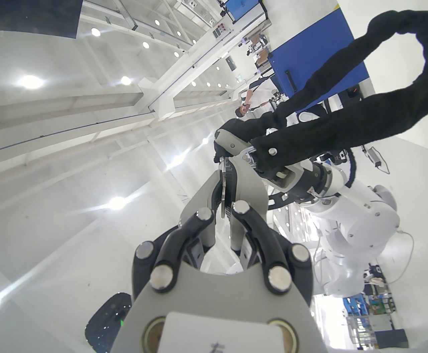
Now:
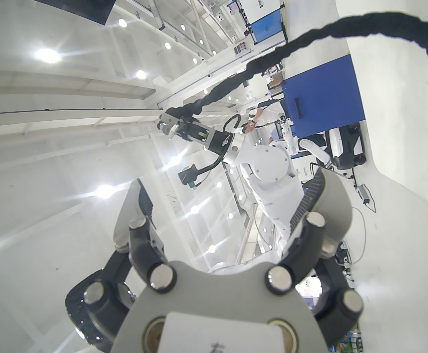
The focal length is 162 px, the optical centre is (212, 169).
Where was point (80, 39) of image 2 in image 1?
[58, 59]
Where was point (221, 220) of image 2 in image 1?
hidden
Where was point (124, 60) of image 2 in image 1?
[105, 69]
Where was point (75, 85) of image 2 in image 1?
[64, 106]
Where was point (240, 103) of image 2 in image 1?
[231, 88]
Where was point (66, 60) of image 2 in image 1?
[49, 83]
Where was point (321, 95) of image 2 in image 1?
[313, 61]
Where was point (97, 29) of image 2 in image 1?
[72, 45]
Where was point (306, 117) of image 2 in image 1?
[301, 88]
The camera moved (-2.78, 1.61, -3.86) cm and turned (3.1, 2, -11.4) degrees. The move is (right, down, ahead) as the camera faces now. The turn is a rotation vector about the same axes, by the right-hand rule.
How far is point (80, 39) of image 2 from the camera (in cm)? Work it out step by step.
In image 1: (58, 59)
Lens distortion: too large to triangulate
Depth ≈ 285.4 cm
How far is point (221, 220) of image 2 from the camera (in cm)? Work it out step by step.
In image 1: hidden, so can't triangulate
Depth ≈ 581.1 cm
